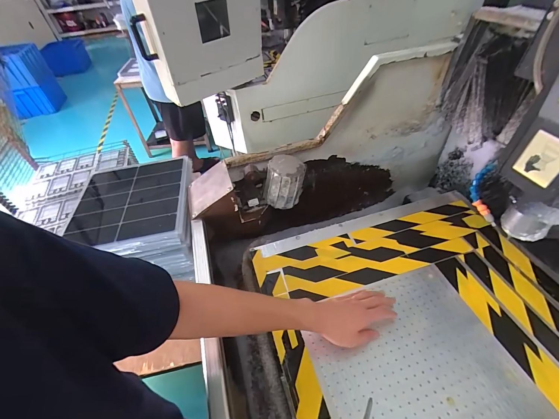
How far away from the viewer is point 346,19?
3.391 feet

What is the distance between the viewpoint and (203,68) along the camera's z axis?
1038 millimetres

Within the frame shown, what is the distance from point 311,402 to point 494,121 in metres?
0.721

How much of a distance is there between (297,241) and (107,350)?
1.512ft

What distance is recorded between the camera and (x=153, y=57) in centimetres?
101.4

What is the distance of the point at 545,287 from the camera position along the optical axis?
54.0 cm

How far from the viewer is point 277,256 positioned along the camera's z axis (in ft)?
2.130

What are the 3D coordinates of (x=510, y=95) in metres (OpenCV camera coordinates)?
(0.495, -0.243, 0.577)

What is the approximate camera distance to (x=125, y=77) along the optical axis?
2243 millimetres

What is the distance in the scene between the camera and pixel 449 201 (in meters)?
0.717

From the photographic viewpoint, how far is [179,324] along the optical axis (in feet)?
1.214

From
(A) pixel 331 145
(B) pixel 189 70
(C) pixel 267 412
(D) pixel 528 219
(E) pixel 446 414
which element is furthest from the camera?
(B) pixel 189 70

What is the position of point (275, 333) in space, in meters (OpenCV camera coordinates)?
(-0.008, 0.236, 0.512)

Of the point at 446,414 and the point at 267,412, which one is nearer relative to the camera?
the point at 446,414

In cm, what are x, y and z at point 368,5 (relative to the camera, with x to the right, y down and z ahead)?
(33.1, -76.1, 100.4)

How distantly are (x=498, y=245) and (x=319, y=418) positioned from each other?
538 millimetres

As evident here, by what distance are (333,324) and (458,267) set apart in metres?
0.336

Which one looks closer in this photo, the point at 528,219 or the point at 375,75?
the point at 528,219

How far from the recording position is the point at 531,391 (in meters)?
0.432

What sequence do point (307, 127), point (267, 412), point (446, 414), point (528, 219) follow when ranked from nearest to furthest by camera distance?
point (446, 414), point (528, 219), point (267, 412), point (307, 127)

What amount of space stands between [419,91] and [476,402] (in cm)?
70.1

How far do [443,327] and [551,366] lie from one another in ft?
0.531

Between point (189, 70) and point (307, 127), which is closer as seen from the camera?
point (189, 70)
